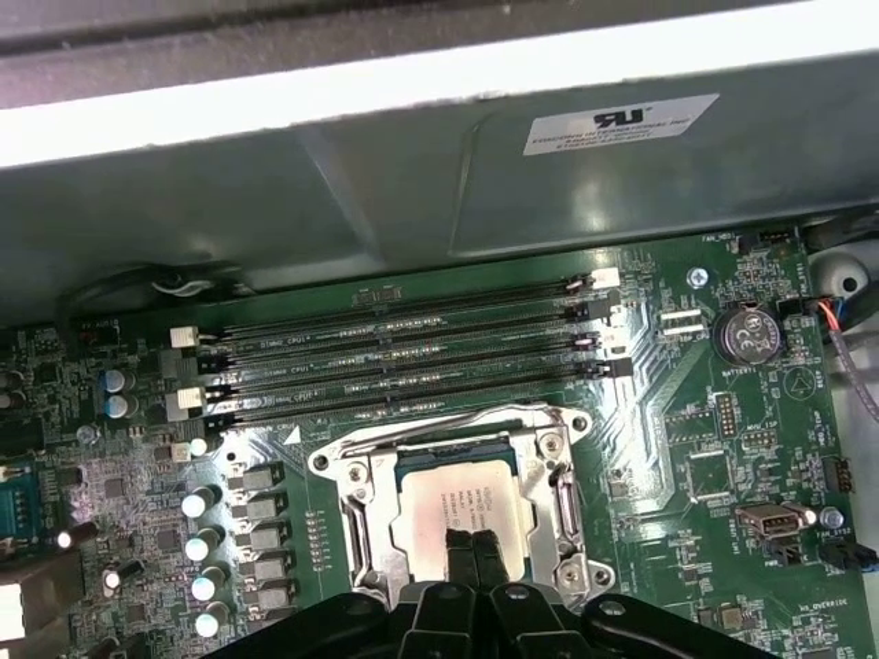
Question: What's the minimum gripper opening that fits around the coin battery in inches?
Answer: 0.9 inches

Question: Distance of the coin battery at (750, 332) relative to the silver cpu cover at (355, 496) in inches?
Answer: 6.1 inches

